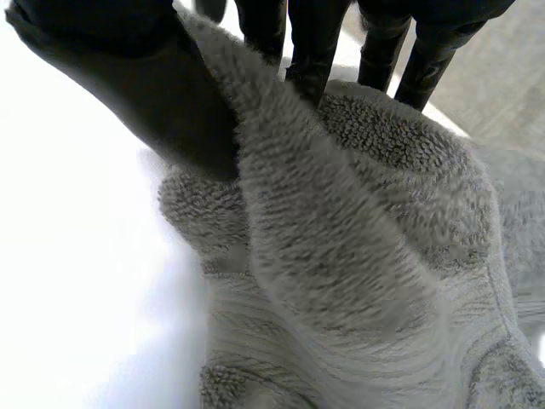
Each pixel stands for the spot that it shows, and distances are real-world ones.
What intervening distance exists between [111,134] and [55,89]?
98mm

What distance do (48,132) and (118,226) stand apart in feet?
0.48

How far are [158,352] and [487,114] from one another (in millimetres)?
676

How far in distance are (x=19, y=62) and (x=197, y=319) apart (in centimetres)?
38.8

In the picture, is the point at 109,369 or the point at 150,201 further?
the point at 150,201

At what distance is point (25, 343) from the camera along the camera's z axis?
25.0 centimetres

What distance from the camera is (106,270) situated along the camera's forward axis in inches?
11.68

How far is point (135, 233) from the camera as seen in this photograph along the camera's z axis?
32.4 centimetres

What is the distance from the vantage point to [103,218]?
12.78 inches

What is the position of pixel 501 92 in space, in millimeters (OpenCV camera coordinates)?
(422, -198, 603)

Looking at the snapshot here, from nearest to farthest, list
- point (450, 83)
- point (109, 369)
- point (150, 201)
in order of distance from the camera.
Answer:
point (109, 369), point (150, 201), point (450, 83)

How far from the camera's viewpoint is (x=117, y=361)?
0.26m

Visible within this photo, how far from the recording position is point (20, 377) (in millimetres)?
238

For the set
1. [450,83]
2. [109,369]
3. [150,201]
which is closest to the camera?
[109,369]

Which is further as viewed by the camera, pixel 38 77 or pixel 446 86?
pixel 446 86

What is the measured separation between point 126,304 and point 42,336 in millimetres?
62

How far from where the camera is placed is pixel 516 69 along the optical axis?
22.92 inches

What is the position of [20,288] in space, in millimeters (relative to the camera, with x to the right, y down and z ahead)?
(-202, 70, 270)

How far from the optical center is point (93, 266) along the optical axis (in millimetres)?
296

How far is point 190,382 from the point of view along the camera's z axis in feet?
0.86

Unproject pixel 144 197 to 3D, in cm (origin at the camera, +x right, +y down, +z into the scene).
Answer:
(-13.1, -0.5, 34.9)

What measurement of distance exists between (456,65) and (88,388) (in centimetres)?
76.6

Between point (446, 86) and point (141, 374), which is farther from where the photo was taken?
point (446, 86)
